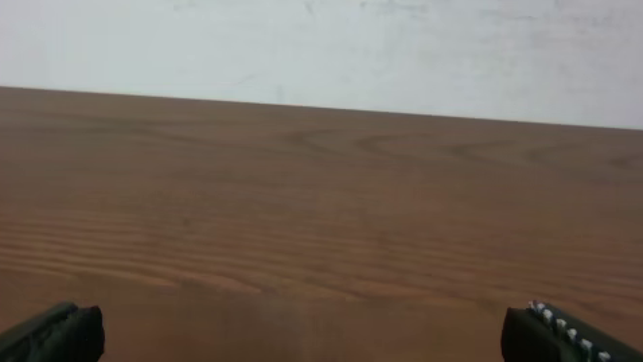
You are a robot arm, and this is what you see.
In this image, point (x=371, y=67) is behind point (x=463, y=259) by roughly 8.5 in.
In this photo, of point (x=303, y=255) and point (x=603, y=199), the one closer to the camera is point (x=303, y=255).
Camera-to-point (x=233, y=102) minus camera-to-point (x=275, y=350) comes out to 12.9 in.
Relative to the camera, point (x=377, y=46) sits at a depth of 22.4 in.
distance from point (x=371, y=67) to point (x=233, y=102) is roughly 7.7 in
